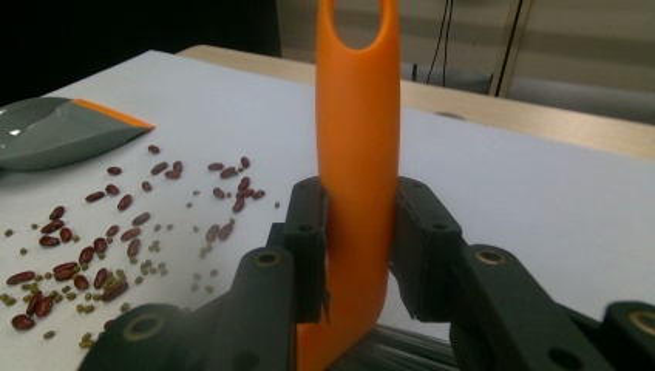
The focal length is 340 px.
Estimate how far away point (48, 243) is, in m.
0.262
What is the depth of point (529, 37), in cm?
117.8
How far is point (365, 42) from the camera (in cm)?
147.7
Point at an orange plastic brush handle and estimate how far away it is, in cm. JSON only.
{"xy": [357, 73], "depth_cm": 7.8}
